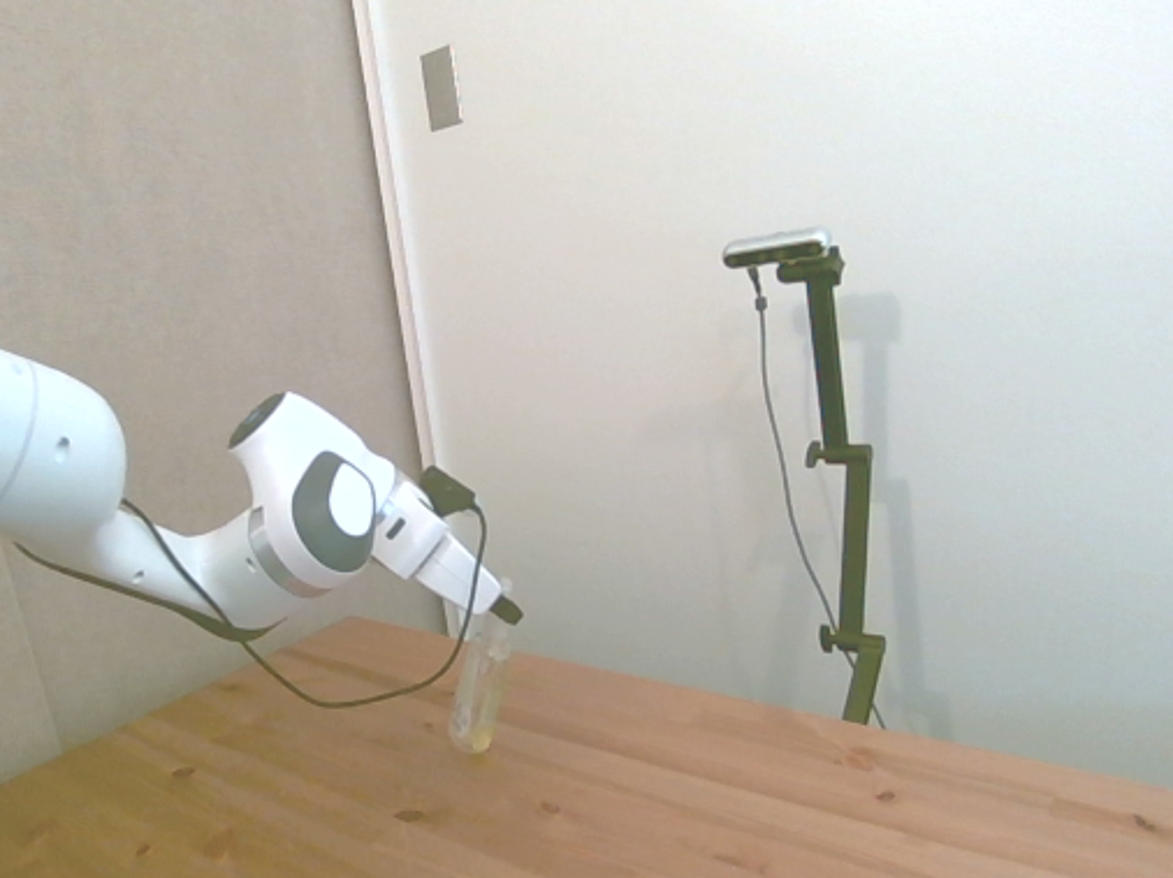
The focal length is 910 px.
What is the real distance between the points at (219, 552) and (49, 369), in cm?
24.0
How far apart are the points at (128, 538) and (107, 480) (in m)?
0.120
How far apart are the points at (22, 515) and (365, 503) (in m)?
0.256
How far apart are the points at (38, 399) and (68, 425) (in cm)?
2.2
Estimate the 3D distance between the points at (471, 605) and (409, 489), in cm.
11.8
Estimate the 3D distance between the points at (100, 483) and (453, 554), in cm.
31.9
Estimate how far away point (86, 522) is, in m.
0.574
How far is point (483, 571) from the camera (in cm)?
80.4
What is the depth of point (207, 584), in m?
0.725
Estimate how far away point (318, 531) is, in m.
0.693
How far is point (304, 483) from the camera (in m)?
0.702
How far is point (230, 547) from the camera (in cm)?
72.7
